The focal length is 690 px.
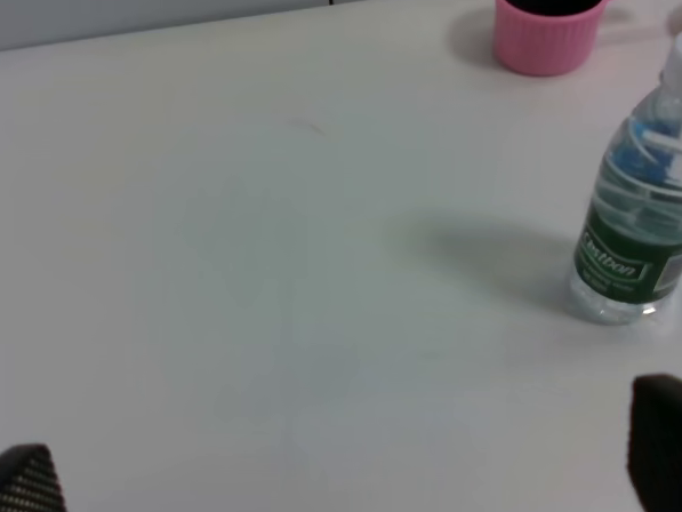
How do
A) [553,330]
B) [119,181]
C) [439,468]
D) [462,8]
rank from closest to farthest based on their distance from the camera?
[439,468] < [553,330] < [119,181] < [462,8]

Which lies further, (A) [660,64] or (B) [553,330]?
(A) [660,64]

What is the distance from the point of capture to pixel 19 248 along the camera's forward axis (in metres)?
0.459

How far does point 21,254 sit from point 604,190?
1.171ft

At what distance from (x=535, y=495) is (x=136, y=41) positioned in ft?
1.585

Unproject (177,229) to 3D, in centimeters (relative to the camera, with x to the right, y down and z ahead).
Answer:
(-10.9, -1.8, 46.5)

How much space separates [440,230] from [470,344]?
8.8cm

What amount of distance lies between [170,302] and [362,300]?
0.385 feet

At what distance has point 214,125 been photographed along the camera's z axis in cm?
53.2

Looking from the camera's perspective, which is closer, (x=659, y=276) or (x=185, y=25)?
(x=659, y=276)

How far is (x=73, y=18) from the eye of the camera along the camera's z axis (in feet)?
1.981

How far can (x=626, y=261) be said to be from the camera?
1.187ft

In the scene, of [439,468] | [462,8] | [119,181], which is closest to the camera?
[439,468]

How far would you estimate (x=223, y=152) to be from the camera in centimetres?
51.2

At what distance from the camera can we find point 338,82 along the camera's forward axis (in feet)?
1.835

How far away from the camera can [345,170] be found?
0.495 meters

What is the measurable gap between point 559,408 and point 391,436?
0.091 metres

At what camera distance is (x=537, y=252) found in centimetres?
44.3

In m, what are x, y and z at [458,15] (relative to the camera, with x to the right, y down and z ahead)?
(0.103, -0.212, 0.612)

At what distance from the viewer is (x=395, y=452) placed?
361mm

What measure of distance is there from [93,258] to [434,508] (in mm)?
262

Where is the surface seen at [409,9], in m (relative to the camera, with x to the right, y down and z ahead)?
(0.061, -0.219, 0.619)
